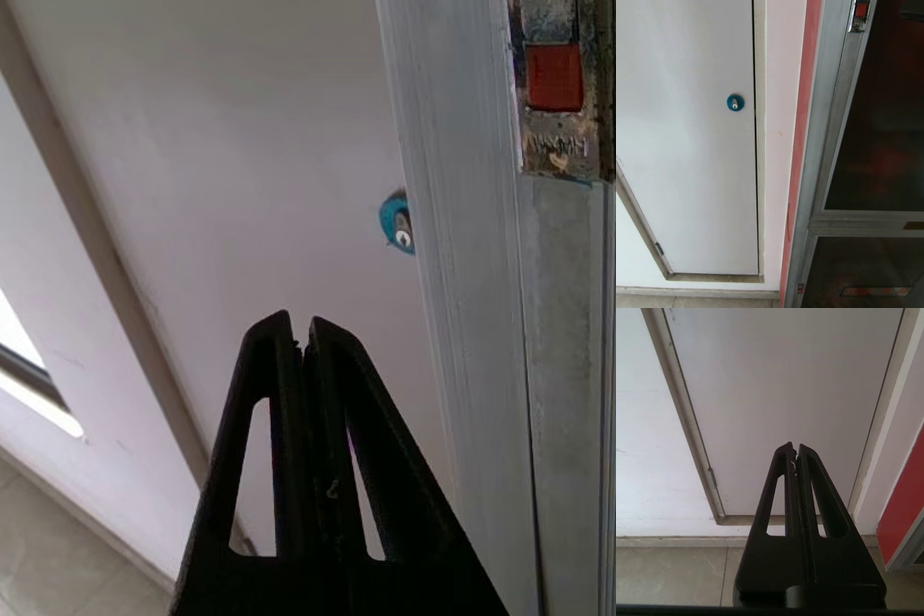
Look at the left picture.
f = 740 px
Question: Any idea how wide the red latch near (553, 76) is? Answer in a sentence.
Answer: I'd estimate 13 millimetres.

